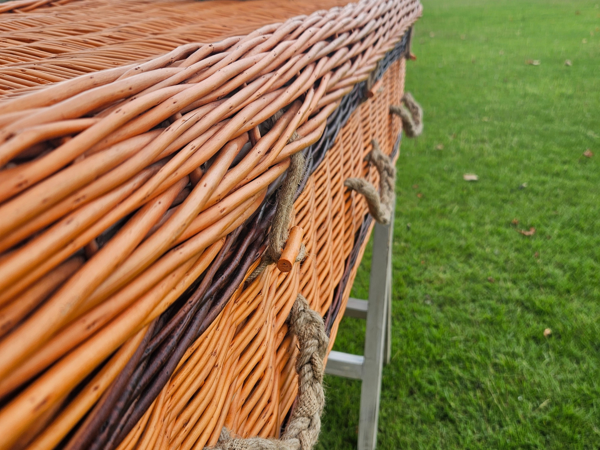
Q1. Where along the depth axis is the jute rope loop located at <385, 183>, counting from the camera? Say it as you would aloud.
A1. ninety-eight centimetres

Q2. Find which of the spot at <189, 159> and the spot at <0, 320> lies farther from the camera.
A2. the spot at <189, 159>

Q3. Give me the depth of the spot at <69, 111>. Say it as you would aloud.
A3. forty-two centimetres

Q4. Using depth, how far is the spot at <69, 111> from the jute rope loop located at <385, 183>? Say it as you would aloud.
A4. sixty-five centimetres

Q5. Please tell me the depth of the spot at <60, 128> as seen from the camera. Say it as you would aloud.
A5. forty-one centimetres

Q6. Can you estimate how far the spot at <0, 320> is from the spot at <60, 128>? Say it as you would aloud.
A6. fourteen centimetres

